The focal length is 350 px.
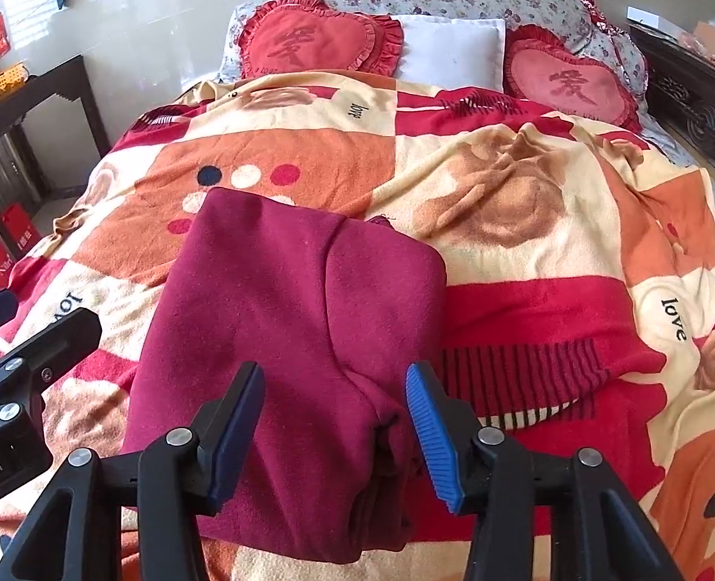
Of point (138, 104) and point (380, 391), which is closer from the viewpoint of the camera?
point (380, 391)

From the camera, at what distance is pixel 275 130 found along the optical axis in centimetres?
40.2

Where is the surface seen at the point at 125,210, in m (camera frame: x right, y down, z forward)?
(-0.284, -0.097, 0.355)

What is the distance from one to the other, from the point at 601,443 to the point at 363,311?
0.195m

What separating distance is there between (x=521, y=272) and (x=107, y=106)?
1.900m

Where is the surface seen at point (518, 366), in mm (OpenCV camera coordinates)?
(119, 57, 236)

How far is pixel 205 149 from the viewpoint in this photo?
0.399 m

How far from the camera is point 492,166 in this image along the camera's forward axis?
320 millimetres

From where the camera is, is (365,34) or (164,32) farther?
(164,32)

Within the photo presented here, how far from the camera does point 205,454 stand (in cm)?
6.9

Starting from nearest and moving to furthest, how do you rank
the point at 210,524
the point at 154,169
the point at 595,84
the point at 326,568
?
1. the point at 210,524
2. the point at 326,568
3. the point at 154,169
4. the point at 595,84

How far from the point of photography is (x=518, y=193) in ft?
1.009

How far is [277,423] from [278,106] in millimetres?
427

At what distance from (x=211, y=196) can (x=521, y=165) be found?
30.7 centimetres

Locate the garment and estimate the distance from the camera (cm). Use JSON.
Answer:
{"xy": [291, 296], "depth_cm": 22.8}

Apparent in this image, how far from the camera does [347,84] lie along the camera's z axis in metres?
0.504

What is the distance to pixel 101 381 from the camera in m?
0.233

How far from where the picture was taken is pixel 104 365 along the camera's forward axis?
0.794 feet
